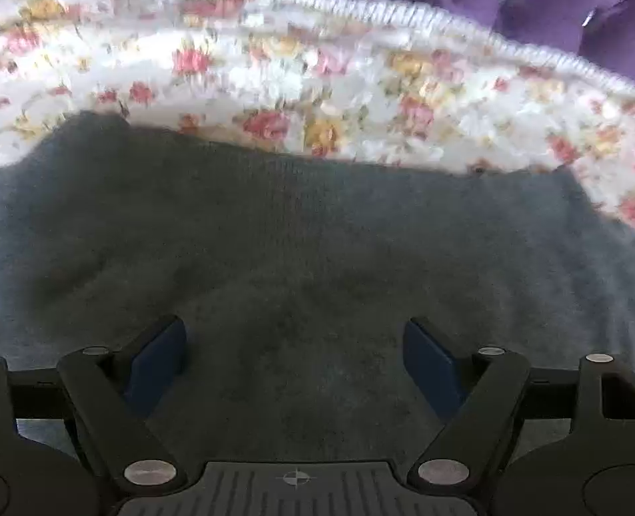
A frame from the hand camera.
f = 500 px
Input: What's the depth of the point at (474, 471) in this frame? Measure in metres.
Output: 0.064 m
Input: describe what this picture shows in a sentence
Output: An open black gripper with dark blue pads is over a dark grey piece of fabric laid on a floral cover, with purple padded upholstery at the top right.
Input: Checking: how far is the grey-blue knit garment seen at (275, 261) from my camera right now? Measure in metres.
Output: 0.187 m
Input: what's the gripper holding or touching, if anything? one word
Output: Nothing
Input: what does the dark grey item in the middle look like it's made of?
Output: It looks like a soft knit fabric.
Input: Give the depth of the point at (298, 483) relative to the camera. Measure in metres.
Output: 0.063 m
